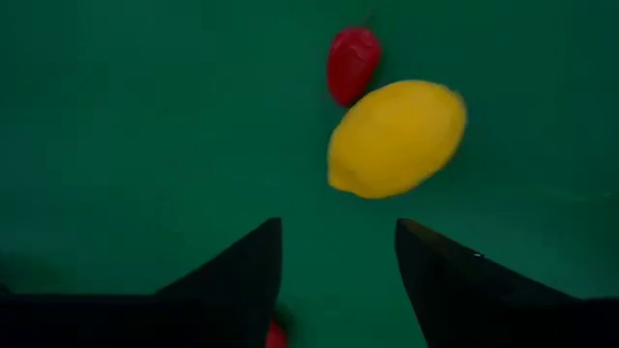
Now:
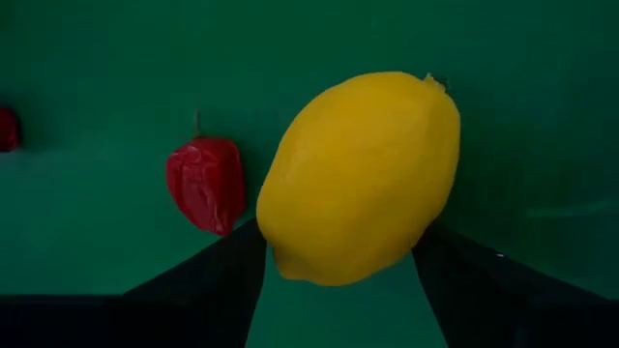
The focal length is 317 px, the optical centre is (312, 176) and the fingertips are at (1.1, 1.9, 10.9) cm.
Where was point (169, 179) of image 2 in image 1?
[334, 44]
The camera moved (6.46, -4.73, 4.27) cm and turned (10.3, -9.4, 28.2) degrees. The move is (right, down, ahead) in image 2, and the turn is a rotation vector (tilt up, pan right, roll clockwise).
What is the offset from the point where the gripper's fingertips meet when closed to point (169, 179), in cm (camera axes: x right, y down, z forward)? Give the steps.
Match in image 1: (334, 44)
Lens distortion: small
With the camera's turn undone = (334, 44) rotated by (-10.3, 9.4, -28.2) degrees = (333, 97)
Shift in x = 333 - 169 = 164 px
Pixels from centre = 333 - 312 = 21 px
Depth = (focal length × move right - pixels from centre × move ahead) / shift = (317 × 6.46 - 21 × 4.27) / 164 = (2047.82 - 89.67) / 164 = 1958.15 / 164 = 11.9 cm
Right of the camera = (x - centre x) × depth / focal length = (169 - 312) × 11.9 / 317 = -5.4 cm
Down from the camera = (y - centre y) × depth / focal length = (179 - 176) × 11.9 / 317 = 0.1 cm
From the fingertips = (right, down, depth) - fingertips = (-5.4, 0.1, 11.9) - (1.1, 1.9, 10.9) = (-6.5, -1.8, 1.0) cm
Is that point where the fingertips would close? no
